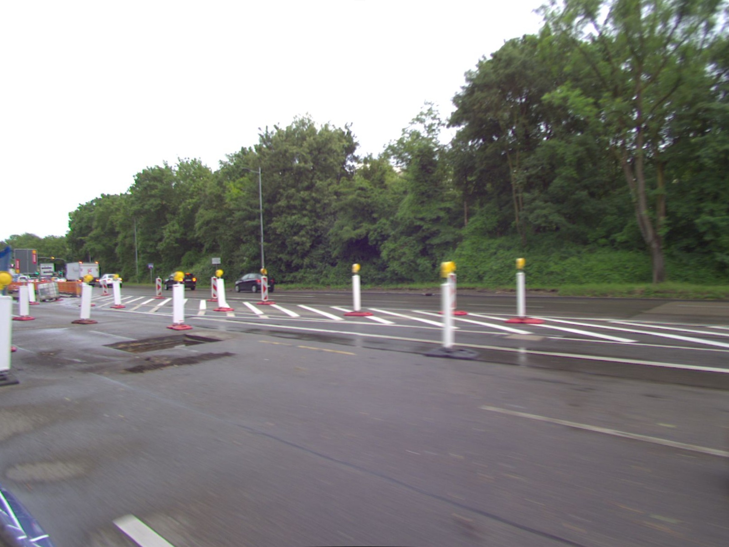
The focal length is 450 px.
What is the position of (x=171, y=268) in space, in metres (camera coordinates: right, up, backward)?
(-25.63, 0.70, -60.13)

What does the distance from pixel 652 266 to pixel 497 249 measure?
8436 millimetres

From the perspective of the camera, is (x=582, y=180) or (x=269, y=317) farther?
(x=582, y=180)

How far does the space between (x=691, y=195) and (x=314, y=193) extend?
86.0 ft

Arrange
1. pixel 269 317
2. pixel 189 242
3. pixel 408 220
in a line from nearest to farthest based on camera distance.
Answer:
pixel 269 317 → pixel 408 220 → pixel 189 242

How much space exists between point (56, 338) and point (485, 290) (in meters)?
19.8

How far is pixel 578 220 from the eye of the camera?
24643 millimetres

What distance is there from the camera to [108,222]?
79.1 meters

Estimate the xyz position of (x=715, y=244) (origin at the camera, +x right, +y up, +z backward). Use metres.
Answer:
(14.77, 1.18, -19.23)

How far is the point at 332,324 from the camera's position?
12662 millimetres

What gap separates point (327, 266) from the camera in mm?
35589

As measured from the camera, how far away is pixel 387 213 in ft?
113

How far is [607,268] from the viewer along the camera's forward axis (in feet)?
71.2

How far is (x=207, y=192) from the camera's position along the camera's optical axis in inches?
1996

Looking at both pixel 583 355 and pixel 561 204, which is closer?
pixel 583 355

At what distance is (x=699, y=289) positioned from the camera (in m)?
18.4

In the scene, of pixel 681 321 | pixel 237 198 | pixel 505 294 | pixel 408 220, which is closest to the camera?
pixel 681 321

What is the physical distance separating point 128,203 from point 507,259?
202ft

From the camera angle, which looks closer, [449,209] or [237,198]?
[449,209]

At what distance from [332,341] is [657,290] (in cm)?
1601

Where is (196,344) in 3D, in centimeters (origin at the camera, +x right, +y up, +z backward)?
(-414, -170, -1120)

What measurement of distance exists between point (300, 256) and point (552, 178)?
65.2 ft

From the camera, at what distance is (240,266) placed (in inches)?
1624
